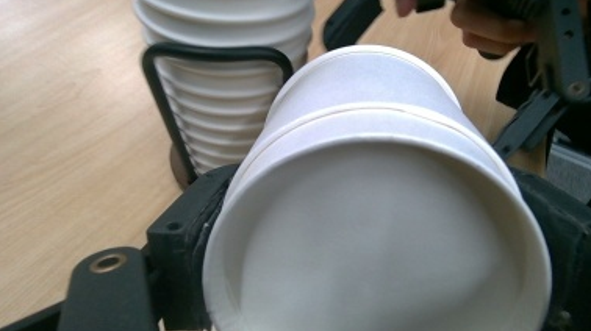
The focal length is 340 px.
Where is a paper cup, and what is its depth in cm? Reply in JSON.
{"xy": [377, 250], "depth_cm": 6.9}
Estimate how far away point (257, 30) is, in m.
0.149
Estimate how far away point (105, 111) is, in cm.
28.3
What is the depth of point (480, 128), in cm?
33.2
